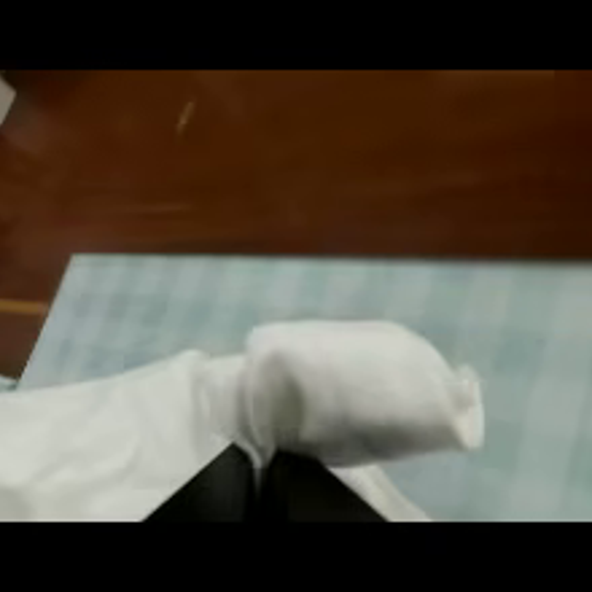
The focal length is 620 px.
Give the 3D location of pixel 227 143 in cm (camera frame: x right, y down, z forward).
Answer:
(-8.8, -19.4, 79.3)

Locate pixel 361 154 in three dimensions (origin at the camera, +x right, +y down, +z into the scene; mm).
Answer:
(70, -151, 678)

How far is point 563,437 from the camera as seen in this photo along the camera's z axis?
1.573 feet

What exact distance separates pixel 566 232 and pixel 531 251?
0.098 ft

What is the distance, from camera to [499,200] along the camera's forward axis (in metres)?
0.579

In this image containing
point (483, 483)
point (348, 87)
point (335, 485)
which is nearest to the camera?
point (335, 485)

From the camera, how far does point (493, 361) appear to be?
1.732ft

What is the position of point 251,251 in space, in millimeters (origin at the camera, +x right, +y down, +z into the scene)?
(-52, -51, 717)

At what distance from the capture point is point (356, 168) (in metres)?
0.677

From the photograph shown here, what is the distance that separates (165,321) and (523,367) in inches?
16.98

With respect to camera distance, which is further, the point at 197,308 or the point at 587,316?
the point at 197,308

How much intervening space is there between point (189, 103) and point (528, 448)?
0.629 meters

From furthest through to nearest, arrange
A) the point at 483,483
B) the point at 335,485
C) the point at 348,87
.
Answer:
the point at 348,87
the point at 483,483
the point at 335,485

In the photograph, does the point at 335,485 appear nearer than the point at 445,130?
Yes

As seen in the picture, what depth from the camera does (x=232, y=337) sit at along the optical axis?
689mm

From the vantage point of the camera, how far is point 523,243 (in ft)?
1.810

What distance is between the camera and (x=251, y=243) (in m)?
0.720

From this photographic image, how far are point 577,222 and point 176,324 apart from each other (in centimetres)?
45.0

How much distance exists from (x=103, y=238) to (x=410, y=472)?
0.558 metres

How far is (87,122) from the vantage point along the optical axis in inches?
38.92

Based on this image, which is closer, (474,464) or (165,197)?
(474,464)

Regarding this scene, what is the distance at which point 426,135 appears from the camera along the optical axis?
2.113 feet

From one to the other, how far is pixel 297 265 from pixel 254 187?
0.125m
